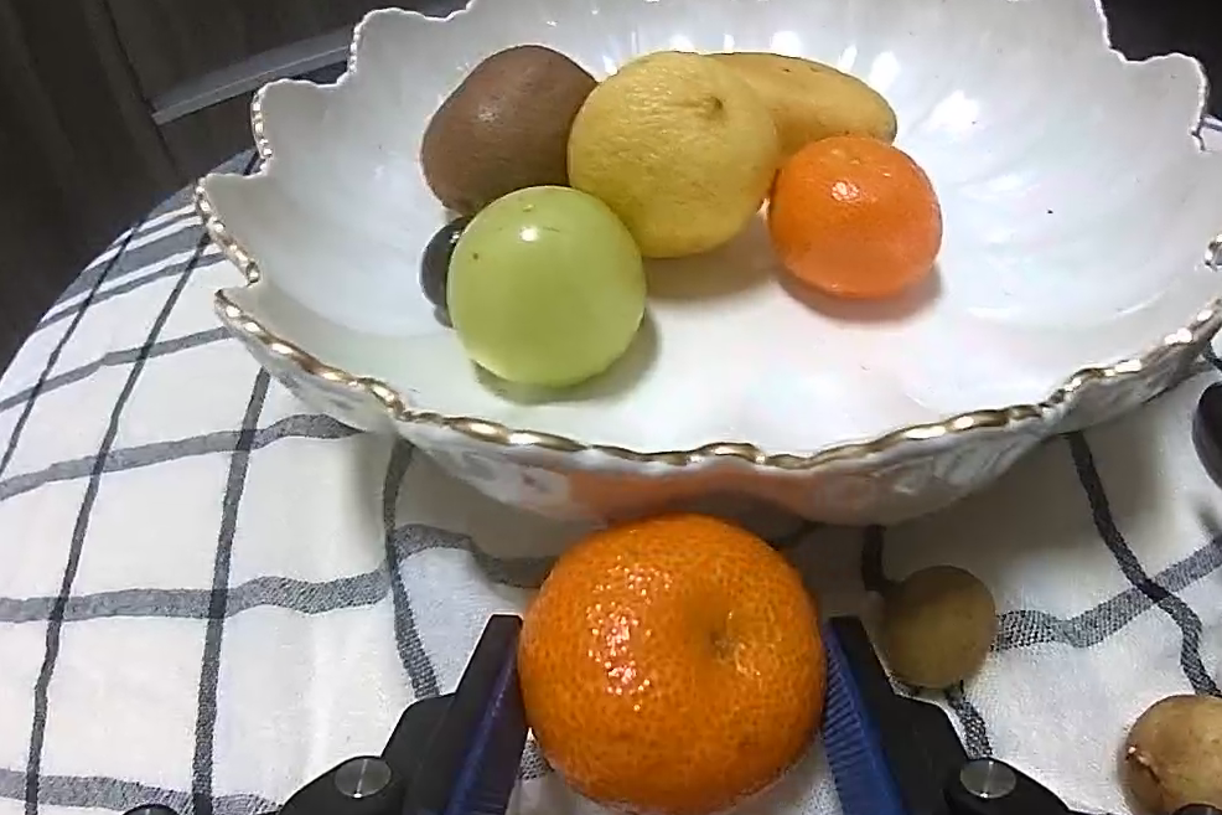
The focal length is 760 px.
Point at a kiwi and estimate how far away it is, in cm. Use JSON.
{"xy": [503, 127], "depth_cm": 20.3}
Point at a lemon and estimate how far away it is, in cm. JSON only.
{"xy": [677, 151], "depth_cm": 17.2}
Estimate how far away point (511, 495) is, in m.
0.12
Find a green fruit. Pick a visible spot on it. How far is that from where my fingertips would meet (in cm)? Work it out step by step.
Where the fingertips would meet: at (670, 641), depth ≈ 13.1 cm
Green fruit: at (547, 288), depth ≈ 16.5 cm
Ahead = object depth - fingertip depth = 16.5 - 13.1 = 3.4 cm
Right of the fingertips ≈ -2.7 cm
Down from the fingertips ≈ -6.9 cm
Distance = sqrt(ahead^2 + right^2 + down^2) = sqrt(3.4^2 + (-2.7)^2 + (-6.9)^2) = 8.2 cm
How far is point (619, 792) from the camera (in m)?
0.10
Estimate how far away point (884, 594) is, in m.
0.15
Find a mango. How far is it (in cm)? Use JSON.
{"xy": [826, 89], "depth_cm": 21.9}
